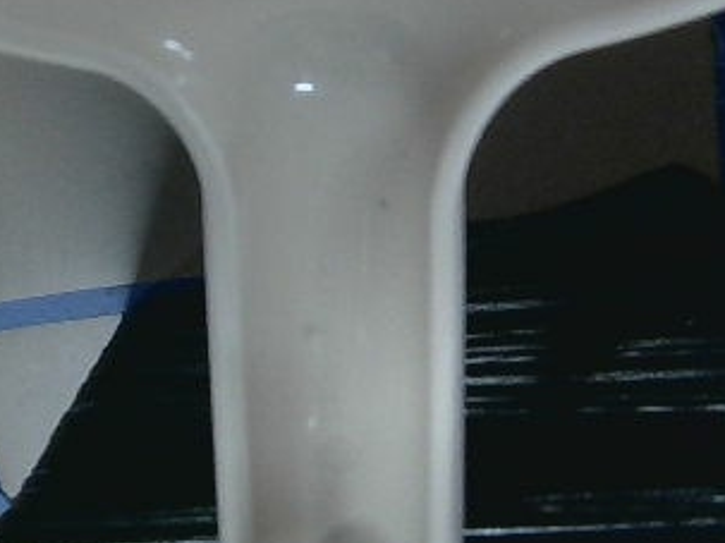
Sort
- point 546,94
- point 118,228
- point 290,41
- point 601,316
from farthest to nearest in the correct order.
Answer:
point 118,228 > point 546,94 > point 601,316 > point 290,41

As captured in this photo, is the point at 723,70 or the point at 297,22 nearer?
the point at 297,22

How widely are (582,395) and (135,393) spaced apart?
103 millimetres

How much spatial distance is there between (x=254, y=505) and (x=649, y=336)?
130 mm

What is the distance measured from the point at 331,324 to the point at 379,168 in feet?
0.06

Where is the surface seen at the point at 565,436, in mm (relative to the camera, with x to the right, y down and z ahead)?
(39, 32, 220)

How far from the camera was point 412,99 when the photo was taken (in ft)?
0.42

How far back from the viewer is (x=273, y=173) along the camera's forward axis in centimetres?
12.6

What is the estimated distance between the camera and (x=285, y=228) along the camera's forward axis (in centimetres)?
12.7

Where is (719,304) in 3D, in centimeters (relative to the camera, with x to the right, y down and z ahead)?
(7.5, 0.7, 24.5)

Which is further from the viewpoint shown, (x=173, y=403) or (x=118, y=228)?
(x=118, y=228)

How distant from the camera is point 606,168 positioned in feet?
0.92

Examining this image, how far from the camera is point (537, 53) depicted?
134 mm

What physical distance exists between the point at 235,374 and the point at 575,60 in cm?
16.2

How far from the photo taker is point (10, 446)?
1.133ft

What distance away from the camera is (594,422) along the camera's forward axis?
222mm

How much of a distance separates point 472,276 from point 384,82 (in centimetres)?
14.5

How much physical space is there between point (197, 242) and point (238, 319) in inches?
6.86

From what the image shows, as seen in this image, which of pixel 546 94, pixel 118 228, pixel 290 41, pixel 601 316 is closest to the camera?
pixel 290 41

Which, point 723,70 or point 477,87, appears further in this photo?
point 723,70

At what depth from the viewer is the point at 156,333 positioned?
11.19 inches

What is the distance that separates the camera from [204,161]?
125mm

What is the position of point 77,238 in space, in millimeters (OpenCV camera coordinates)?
(-78, -9, 299)
